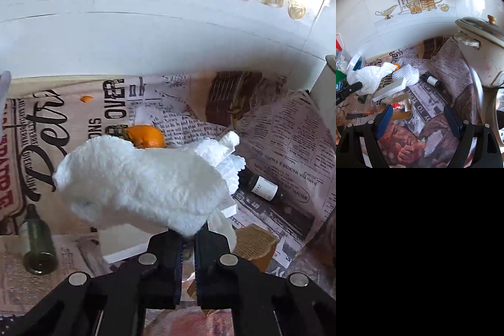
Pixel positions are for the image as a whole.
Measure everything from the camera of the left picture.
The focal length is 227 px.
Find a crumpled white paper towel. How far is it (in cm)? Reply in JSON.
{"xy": [145, 183], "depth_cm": 9.6}
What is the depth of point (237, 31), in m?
0.379
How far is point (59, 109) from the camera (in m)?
0.366
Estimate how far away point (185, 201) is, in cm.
9.7
